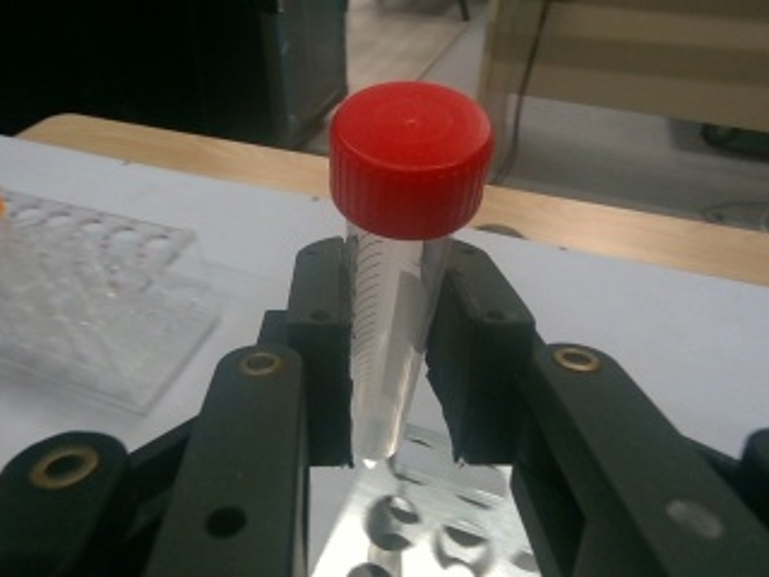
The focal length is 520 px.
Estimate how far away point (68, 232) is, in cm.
29.9
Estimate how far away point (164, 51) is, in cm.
131.3
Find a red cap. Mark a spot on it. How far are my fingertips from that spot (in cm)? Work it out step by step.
Where the fingertips would meet: at (391, 318), depth ≈ 11.2 cm
Red cap: at (409, 128), depth ≈ 6.3 cm
Forward = object depth - fingertip depth = 6.3 - 11.2 = -4.9 cm
Right of the fingertips ≈ -0.2 cm
Down from the fingertips ≈ -2.6 cm
Distance = sqrt(forward^2 + right^2 + down^2) = sqrt((-4.9)^2 + (-0.2)^2 + (-2.6)^2) = 5.6 cm
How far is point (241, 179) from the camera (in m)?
0.512
